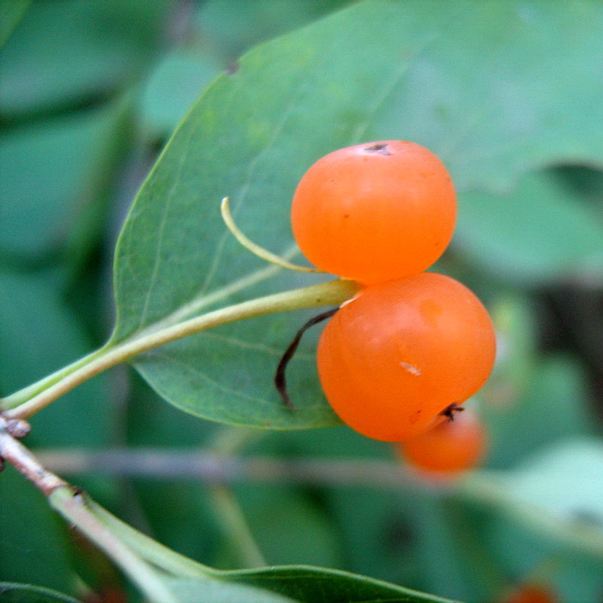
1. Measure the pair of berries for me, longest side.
It's about 1.3 cm long.
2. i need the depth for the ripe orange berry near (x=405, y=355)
Around 4.2 cm.
